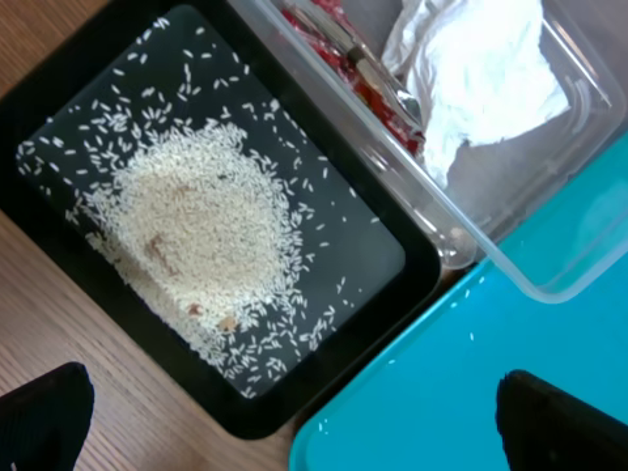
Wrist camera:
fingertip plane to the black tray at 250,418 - 15 cm
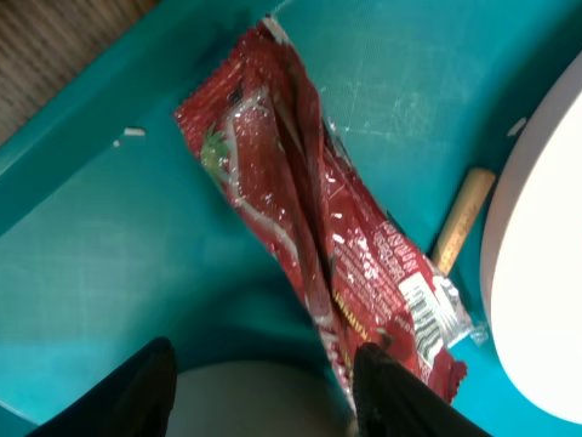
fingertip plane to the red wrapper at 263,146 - 3 cm
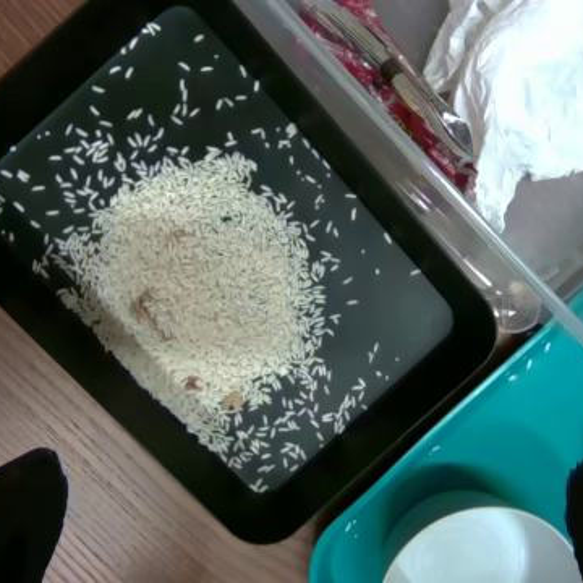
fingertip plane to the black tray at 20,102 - 22 cm
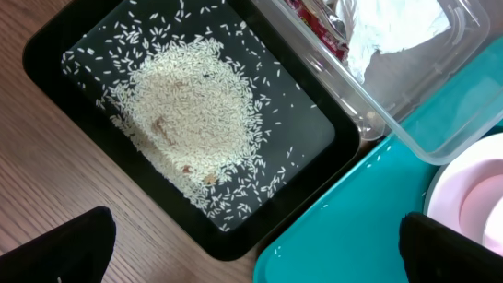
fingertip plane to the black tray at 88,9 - 22 cm
